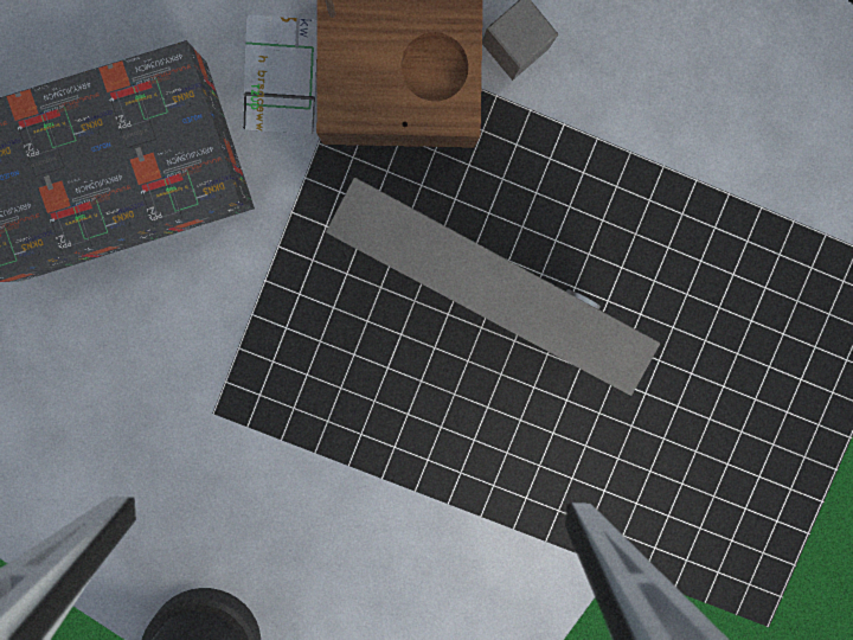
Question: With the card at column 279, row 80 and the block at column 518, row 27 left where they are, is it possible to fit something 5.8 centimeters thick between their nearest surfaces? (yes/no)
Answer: Yes

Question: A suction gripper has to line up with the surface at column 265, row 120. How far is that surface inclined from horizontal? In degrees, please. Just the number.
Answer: 0

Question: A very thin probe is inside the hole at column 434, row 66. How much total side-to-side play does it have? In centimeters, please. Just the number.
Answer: 4.8

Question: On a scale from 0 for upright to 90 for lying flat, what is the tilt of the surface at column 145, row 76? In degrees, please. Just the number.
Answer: 90

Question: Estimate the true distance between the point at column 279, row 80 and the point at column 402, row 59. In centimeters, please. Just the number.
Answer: 10.1

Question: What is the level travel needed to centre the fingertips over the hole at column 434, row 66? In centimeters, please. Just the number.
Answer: 19.3

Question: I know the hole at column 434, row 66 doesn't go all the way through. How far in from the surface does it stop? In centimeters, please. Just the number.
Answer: 1.6

